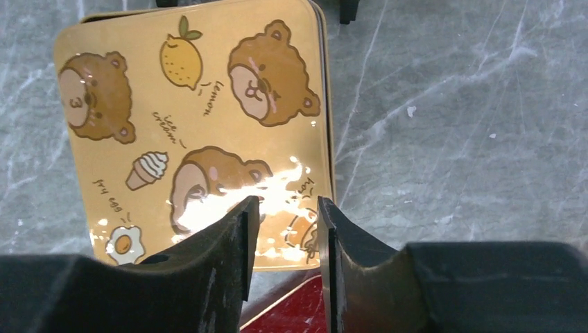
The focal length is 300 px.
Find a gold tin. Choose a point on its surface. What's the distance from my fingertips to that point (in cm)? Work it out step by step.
Where the fingertips would meet: at (287, 203), depth ≈ 14.9 cm
Gold tin: at (195, 81), depth ≈ 20.2 cm
Ahead = object depth − fingertip depth = 20.2 − 14.9 = 5.3 cm
Right of the fingertips ≈ -6.5 cm
Down from the fingertips ≈ -7.5 cm
Total distance = √(ahead² + right² + down²) = √(5.3² + (-6.5)² + (-7.5)²) = 11.3 cm
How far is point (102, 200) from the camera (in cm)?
21.8
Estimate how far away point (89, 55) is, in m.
0.202
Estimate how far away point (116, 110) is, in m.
0.208
